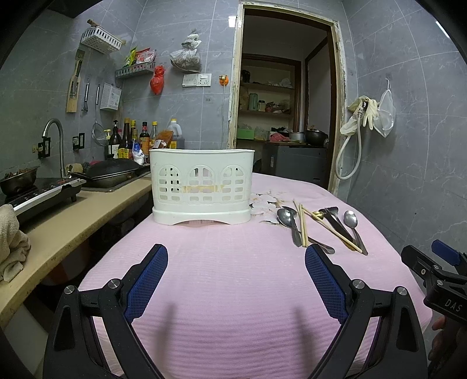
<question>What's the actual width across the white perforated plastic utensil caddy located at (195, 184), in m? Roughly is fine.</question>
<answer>0.12 metres.</answer>
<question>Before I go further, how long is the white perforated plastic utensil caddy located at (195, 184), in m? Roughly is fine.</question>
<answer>0.18 metres.</answer>
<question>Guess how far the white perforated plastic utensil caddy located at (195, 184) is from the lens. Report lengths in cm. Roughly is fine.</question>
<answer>29 centimetres.</answer>
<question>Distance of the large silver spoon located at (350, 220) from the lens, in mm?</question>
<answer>308 millimetres.</answer>
